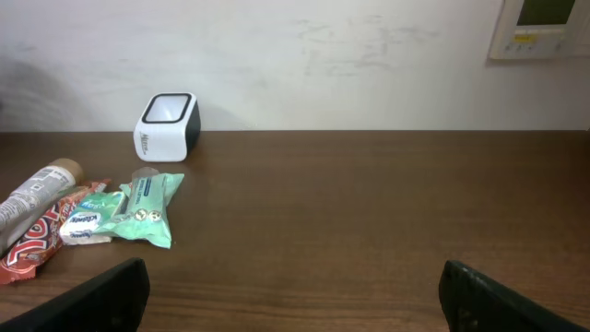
Question: How far should the hand move laterally to line up with the red packet at column 33, row 249? Roughly is fine.
Answer: left 274 mm

Question: Could you estimate how far the red packet at column 33, row 249 is from the camera? Roughly is fine.
Answer: 313 mm

